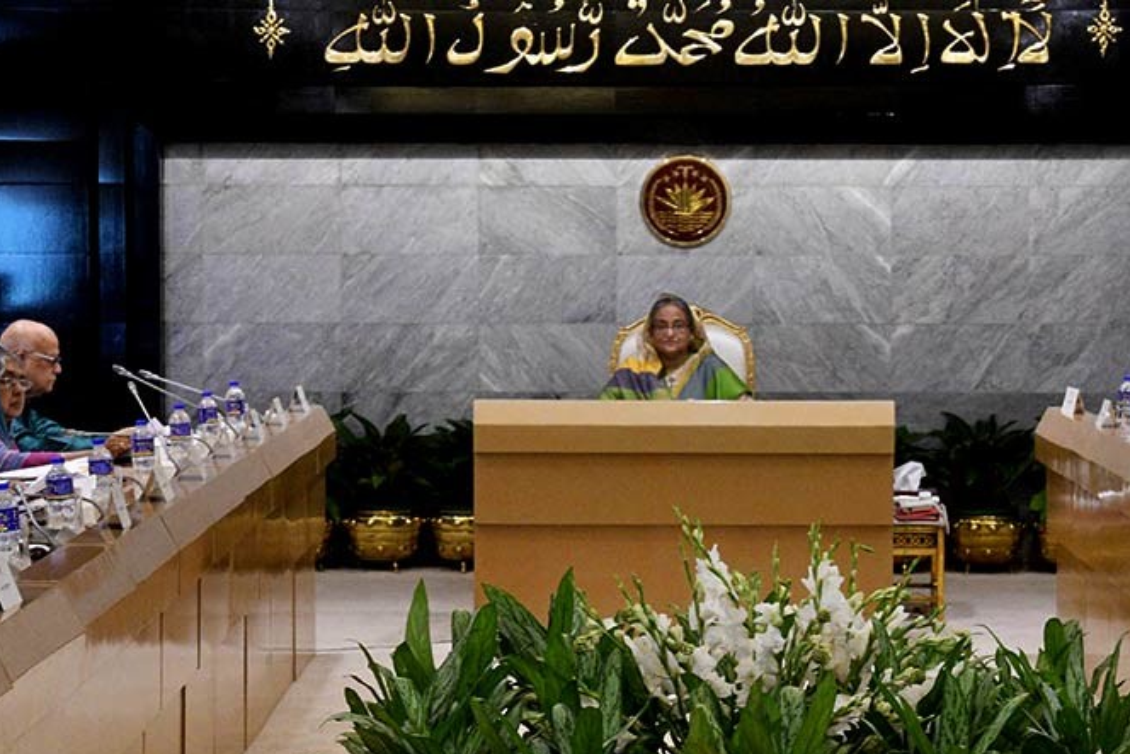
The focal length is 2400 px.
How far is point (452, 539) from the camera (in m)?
11.742
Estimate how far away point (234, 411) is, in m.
8.359
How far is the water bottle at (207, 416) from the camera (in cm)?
796.9
